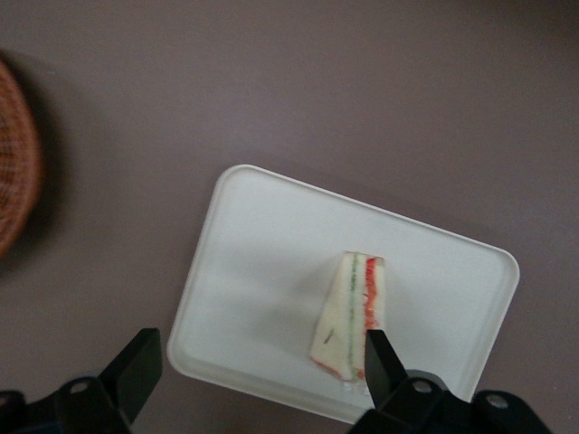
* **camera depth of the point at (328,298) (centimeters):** 42
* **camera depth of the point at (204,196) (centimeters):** 41
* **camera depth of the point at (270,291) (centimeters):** 42
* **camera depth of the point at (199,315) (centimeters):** 42
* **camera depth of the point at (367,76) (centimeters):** 40
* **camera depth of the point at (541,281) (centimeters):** 43
